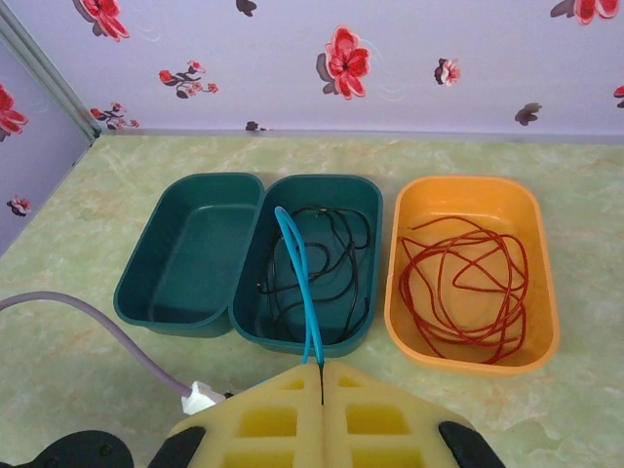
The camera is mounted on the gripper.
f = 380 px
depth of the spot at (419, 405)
About 70 mm
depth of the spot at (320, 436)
About 61 mm
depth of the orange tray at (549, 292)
About 374 mm
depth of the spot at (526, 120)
About 598 mm
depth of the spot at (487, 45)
About 523 mm
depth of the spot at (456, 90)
About 587 mm
